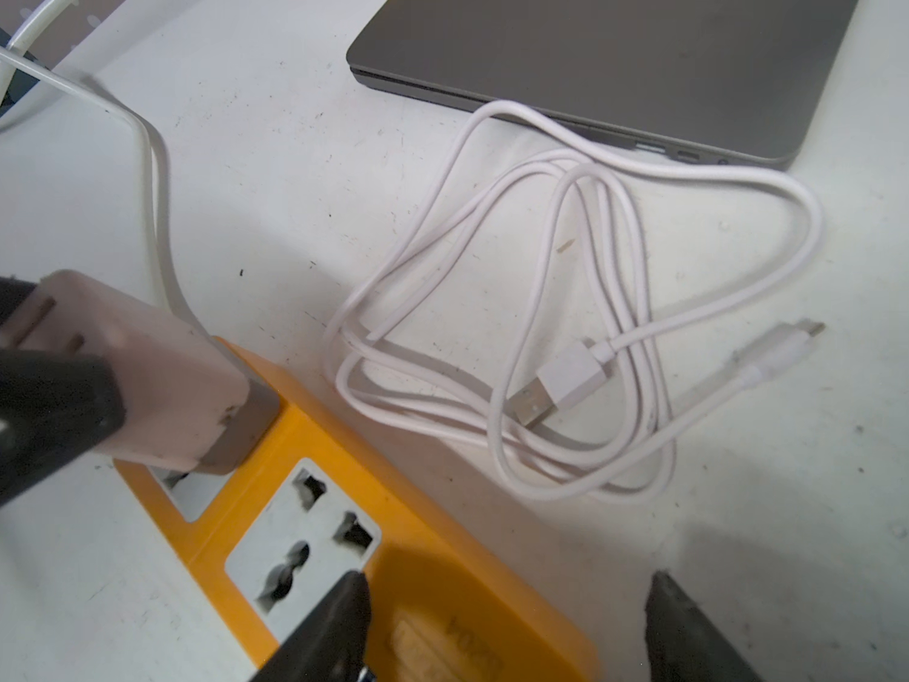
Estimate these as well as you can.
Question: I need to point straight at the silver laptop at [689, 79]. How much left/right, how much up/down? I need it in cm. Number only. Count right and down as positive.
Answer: 7.2, -10.8

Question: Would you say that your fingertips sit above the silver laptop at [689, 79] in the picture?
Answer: no

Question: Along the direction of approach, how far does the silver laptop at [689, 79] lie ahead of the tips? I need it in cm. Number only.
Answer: 12.5

